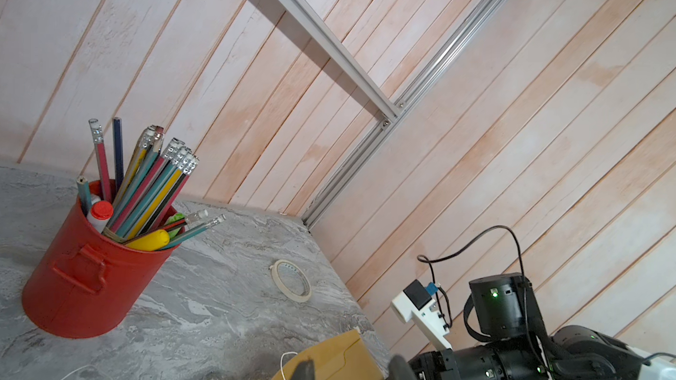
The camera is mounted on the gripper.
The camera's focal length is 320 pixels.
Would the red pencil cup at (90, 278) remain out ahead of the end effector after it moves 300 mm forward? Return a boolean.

false

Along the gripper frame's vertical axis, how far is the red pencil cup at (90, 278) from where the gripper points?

Go 102 mm down.

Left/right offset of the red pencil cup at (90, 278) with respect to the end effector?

Estimate: 226 mm to the left.

